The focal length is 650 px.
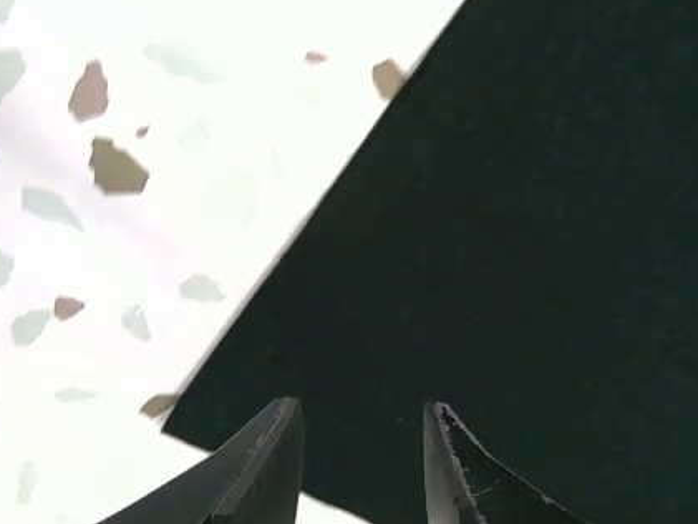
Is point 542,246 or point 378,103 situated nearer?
point 378,103

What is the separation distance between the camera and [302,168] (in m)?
0.251

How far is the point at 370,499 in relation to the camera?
0.282 metres

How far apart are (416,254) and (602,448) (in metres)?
0.136

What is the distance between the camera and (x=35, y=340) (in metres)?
0.246

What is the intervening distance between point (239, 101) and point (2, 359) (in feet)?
0.424

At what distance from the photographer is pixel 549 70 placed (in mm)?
260

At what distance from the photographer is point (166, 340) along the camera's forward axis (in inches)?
10.02

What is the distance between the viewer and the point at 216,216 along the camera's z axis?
24.9 cm

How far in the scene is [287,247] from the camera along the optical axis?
25.6 centimetres

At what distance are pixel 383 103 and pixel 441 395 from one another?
125 millimetres

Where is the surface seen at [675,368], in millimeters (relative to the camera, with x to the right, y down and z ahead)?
(157, 51, 296)

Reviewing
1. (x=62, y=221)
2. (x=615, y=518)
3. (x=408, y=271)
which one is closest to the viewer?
(x=62, y=221)

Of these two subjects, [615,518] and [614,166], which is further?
[615,518]

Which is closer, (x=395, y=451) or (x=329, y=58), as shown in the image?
(x=329, y=58)

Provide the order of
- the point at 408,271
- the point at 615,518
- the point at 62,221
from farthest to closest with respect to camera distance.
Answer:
1. the point at 615,518
2. the point at 408,271
3. the point at 62,221

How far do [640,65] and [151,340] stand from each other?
228 millimetres

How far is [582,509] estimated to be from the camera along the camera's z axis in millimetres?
303

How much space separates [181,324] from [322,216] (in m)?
0.069

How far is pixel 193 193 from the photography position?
24.6 centimetres

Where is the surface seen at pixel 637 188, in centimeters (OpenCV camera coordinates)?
(12.6, -3.2, 27.6)

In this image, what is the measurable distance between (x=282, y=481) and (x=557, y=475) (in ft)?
0.725

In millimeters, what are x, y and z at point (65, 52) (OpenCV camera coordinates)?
(-96, -71, 231)
